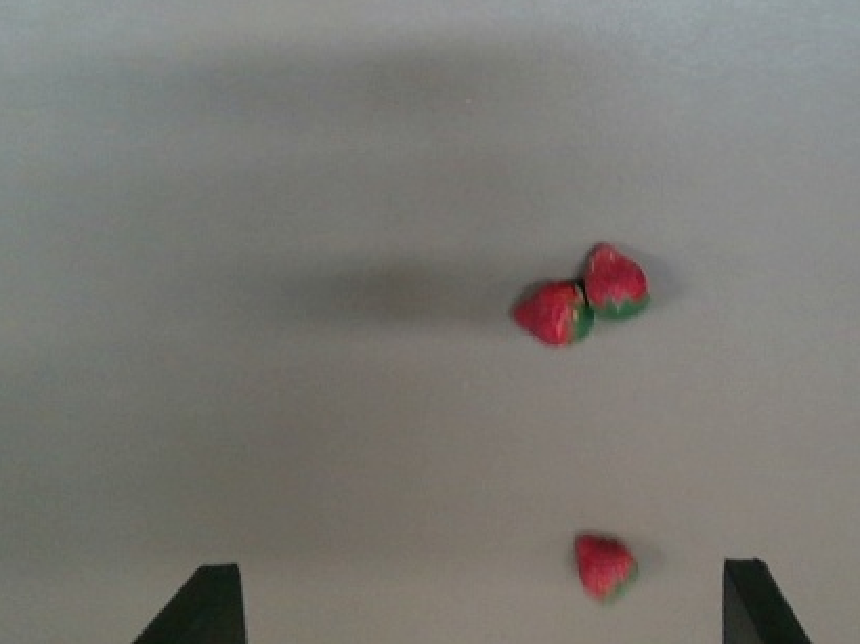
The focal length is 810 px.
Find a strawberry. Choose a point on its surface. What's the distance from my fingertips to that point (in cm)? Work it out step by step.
Where the fingertips would meet: at (484, 575), depth ≈ 16.4 cm
Strawberry: at (605, 559), depth ≈ 44.4 cm
Ahead = object depth − fingertip depth = 44.4 − 16.4 = 28.0 cm
Right of the fingertips ≈ 4.7 cm
Down from the fingertips ≈ 9.3 cm
Total distance = √(ahead² + right² + down²) = √(28.0² + 4.7² + 9.3²) = 29.9 cm
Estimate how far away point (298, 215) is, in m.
0.41
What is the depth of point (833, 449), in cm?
43.1
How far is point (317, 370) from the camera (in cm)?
43.2
